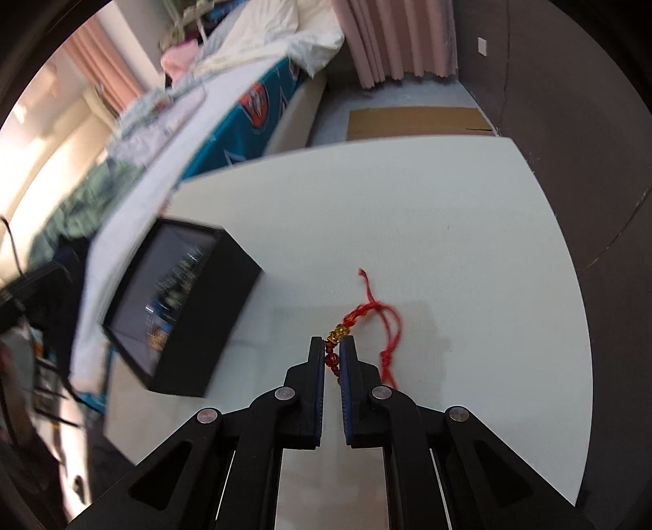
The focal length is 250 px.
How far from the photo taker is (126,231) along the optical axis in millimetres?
313

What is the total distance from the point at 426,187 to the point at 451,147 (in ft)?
0.227

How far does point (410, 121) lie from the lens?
93.6 cm

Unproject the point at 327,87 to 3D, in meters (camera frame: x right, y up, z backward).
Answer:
(-0.010, 1.203, -1.225)

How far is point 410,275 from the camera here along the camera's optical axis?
16.6 centimetres

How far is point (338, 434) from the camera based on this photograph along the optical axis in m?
0.132

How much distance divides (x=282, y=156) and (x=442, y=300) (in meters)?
0.237

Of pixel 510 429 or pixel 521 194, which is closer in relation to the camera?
pixel 510 429

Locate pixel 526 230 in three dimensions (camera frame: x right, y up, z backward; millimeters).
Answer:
(155, 39, -149)

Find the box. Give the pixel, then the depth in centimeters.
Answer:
(212, 309), 16.5 centimeters

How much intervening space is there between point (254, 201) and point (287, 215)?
0.172ft

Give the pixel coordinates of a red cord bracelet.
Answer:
[373, 316]

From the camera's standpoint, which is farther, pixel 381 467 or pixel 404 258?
pixel 404 258

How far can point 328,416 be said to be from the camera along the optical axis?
0.139 metres

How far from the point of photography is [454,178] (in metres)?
0.190

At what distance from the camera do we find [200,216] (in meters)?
0.261

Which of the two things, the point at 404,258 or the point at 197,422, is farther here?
the point at 404,258

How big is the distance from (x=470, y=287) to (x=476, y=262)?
0.067 ft

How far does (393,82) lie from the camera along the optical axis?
1.164 m
